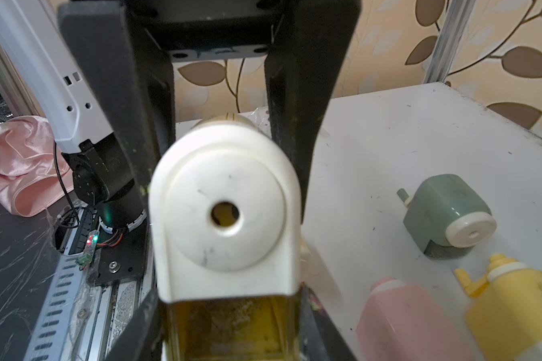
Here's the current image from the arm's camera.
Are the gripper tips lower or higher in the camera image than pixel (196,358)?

higher

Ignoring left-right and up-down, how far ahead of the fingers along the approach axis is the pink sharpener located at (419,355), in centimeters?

5.9

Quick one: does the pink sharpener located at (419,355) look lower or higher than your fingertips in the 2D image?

lower

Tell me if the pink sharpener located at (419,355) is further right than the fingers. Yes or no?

yes

